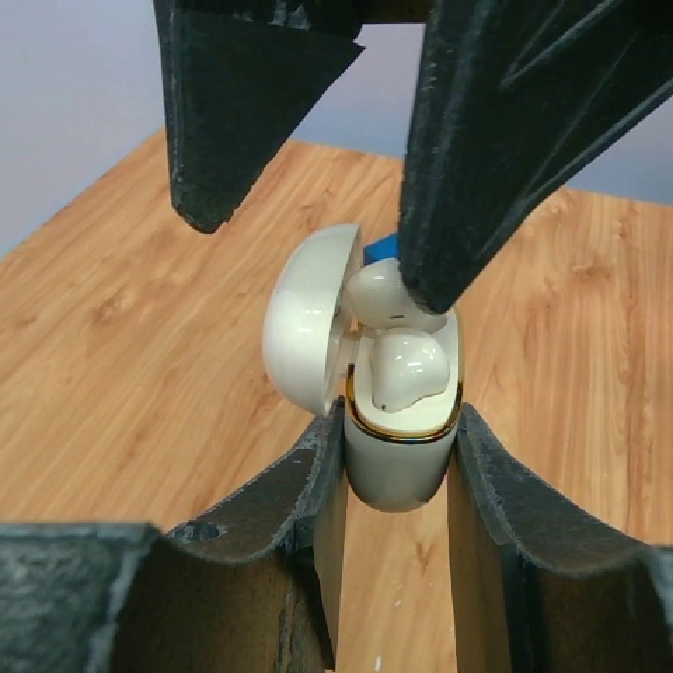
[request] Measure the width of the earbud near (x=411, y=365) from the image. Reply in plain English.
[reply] From the image, the width of the earbud near (x=411, y=365) is estimated at 1.4 cm.
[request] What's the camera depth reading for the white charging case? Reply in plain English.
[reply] The depth of the white charging case is 10.2 cm.
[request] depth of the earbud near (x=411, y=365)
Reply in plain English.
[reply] The camera is separated from the earbud near (x=411, y=365) by 11.0 cm.
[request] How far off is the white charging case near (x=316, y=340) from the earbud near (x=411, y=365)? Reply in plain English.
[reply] distance from the earbud near (x=411, y=365) to the white charging case near (x=316, y=340) is roughly 1.9 cm
